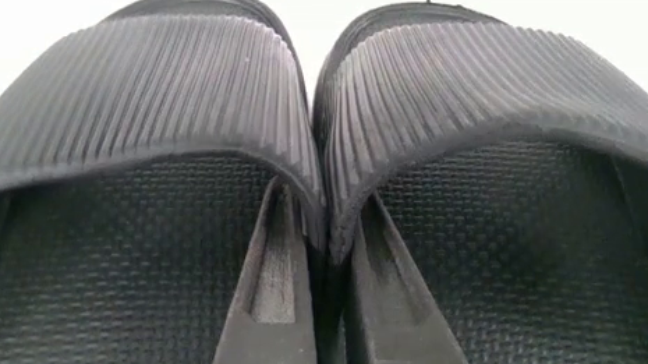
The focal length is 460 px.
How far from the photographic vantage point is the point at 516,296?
0.113m

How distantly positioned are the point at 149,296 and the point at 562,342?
99 mm

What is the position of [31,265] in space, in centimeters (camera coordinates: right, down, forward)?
(-7.2, 2.1, 10.5)

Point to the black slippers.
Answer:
(163,110)

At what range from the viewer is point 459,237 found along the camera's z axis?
119mm

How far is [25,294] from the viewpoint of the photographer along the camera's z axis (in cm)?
10.1

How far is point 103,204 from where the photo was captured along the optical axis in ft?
0.391

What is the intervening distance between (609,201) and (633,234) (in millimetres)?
10

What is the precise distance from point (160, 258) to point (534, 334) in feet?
0.304

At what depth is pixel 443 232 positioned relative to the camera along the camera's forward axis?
0.120 m

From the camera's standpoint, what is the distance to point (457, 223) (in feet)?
0.395

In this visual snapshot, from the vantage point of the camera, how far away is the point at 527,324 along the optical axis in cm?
11.1

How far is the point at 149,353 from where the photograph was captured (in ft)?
0.323

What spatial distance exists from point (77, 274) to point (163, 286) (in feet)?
0.072

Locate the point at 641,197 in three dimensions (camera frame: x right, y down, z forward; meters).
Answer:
(0.079, 0.004, 0.120)
